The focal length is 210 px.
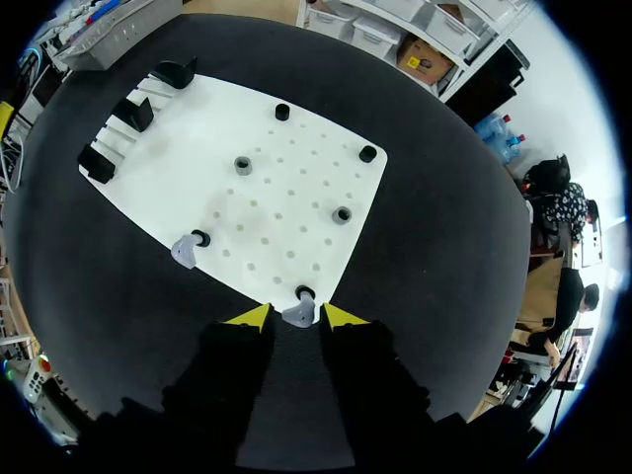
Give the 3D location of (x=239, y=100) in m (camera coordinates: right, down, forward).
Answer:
(-0.059, -0.120, 0.158)

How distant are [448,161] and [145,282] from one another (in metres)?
0.325

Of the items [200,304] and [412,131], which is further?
[412,131]

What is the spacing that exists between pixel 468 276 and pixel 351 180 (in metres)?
0.169

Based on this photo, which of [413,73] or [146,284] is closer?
[146,284]

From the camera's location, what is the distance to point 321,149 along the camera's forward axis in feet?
0.524

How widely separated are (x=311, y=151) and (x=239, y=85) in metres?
0.105

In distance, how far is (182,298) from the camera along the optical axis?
132mm

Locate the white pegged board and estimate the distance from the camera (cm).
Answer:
(296, 197), 15.1 cm

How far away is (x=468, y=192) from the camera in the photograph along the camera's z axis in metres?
0.189

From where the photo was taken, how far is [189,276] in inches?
5.35

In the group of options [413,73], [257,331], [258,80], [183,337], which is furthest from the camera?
[413,73]

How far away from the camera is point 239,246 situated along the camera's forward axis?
14.0 centimetres

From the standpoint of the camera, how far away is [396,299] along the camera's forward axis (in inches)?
6.10

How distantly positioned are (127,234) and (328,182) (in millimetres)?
175

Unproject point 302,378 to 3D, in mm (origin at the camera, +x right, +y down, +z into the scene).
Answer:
(-1, 117, 134)

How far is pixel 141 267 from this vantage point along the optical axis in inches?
5.12

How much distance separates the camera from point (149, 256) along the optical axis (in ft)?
0.435
